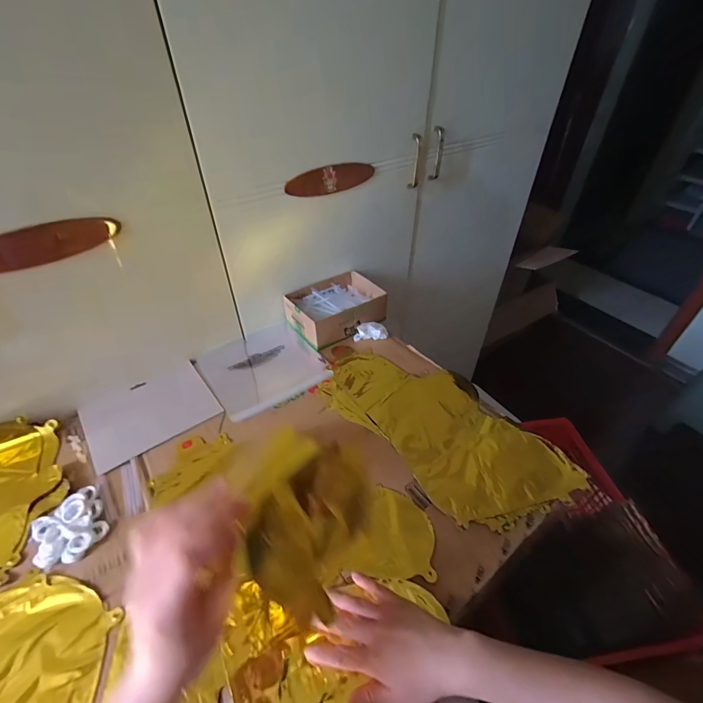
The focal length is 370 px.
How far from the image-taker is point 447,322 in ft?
4.853

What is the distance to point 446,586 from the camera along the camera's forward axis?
431mm

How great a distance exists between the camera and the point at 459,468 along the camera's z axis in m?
0.532

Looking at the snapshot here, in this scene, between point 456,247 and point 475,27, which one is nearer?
point 475,27

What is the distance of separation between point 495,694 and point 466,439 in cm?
30.3

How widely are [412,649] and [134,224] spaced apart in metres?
0.721

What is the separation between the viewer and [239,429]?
1.925 ft

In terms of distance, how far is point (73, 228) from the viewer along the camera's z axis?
0.506m

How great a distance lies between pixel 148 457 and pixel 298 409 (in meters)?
0.234

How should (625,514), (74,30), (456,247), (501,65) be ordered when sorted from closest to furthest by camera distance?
1. (74,30)
2. (625,514)
3. (501,65)
4. (456,247)

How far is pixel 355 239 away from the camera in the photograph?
0.819 metres

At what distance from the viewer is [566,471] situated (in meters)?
0.546

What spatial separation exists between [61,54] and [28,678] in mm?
796

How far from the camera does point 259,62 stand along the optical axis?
0.581 metres

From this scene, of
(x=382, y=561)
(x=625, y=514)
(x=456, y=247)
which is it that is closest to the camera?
(x=382, y=561)

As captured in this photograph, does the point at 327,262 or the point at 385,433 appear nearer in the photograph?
the point at 385,433

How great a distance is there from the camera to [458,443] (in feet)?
1.864

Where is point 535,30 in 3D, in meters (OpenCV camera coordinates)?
(0.455, -0.794, 0.904)

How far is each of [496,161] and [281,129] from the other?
0.774 m

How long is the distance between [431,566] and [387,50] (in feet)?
2.542

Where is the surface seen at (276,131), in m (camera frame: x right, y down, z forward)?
(-0.133, -0.387, 0.643)

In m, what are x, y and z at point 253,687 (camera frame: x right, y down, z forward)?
(-0.097, 0.334, 0.363)

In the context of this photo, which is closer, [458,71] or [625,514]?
[625,514]
